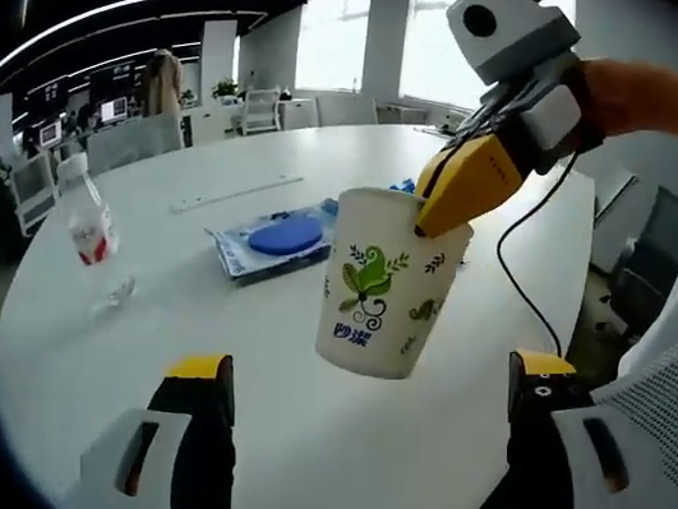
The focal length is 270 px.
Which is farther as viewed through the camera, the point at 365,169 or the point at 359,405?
the point at 365,169

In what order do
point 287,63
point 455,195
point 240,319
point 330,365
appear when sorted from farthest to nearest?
point 287,63 > point 240,319 > point 330,365 > point 455,195

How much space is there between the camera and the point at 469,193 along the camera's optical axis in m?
0.095

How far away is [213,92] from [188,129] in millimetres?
831

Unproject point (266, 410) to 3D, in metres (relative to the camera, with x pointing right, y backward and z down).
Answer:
(-0.059, -0.177, 0.119)

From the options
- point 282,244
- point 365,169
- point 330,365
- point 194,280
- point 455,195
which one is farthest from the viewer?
point 365,169

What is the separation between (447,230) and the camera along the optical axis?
103mm

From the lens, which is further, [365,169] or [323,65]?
[323,65]

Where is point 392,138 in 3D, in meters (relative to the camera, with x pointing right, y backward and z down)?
(0.214, -1.026, -0.480)

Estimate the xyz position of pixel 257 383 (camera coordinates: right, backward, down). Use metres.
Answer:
(-0.069, -0.196, 0.105)

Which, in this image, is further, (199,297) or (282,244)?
(282,244)

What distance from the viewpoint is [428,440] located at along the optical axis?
0.155 meters

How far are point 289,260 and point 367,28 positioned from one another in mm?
3497

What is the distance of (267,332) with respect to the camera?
0.240 m

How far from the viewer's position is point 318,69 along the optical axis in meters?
3.443

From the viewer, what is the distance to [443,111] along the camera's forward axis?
217.4 centimetres

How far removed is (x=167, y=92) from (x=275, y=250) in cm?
260.8

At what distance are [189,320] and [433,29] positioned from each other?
302.6 centimetres

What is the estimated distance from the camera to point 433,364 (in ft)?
0.699

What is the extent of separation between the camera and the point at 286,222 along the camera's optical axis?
38.9 cm

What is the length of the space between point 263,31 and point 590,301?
6839 mm

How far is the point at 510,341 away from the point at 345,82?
3.802 meters

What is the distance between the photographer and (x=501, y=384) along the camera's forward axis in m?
0.187
